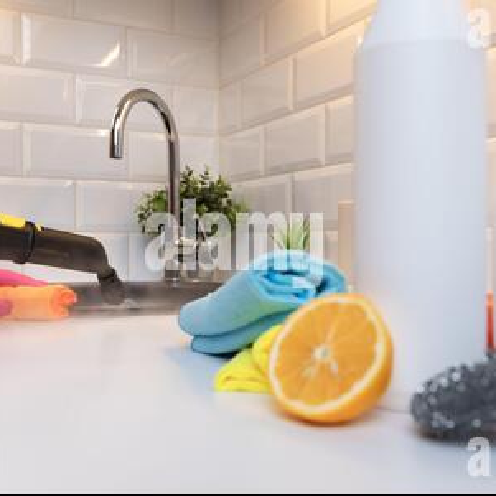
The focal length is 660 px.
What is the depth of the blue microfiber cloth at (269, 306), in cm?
46.5
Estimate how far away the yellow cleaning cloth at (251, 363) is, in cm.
43.1
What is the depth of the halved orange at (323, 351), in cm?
35.0
